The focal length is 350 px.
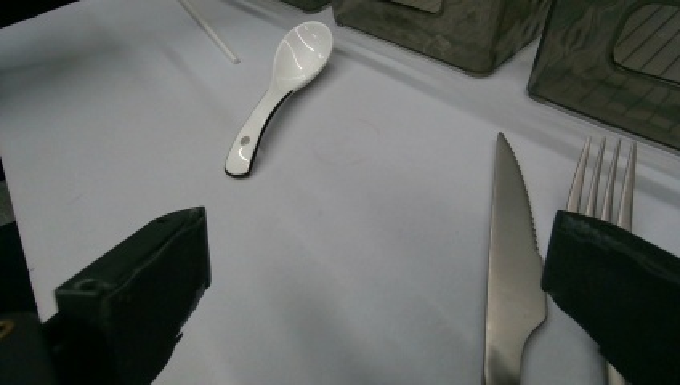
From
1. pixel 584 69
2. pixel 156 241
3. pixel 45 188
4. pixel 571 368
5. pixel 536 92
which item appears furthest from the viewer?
pixel 45 188

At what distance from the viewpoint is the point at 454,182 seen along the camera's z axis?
17.0 centimetres

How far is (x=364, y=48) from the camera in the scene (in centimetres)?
26.2

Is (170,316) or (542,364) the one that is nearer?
(170,316)

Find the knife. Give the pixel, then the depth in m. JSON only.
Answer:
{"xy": [512, 257], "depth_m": 0.140}

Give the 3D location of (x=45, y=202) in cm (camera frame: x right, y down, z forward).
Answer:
(-17.7, 0.6, 20.9)

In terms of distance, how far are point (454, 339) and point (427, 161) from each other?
3.52 inches

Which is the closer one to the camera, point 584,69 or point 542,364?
point 542,364

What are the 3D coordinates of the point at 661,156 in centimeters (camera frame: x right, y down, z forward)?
(15.0, -1.7, 16.1)

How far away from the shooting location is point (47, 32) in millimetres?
394

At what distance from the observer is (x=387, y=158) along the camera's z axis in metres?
0.188

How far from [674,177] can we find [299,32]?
23.0 centimetres

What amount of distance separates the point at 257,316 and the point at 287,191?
66 mm

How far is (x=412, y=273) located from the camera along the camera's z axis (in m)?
0.144

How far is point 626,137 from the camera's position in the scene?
17.2 centimetres

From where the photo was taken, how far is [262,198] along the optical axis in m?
0.184

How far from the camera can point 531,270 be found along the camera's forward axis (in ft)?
0.443

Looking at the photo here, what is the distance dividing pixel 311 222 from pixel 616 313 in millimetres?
121
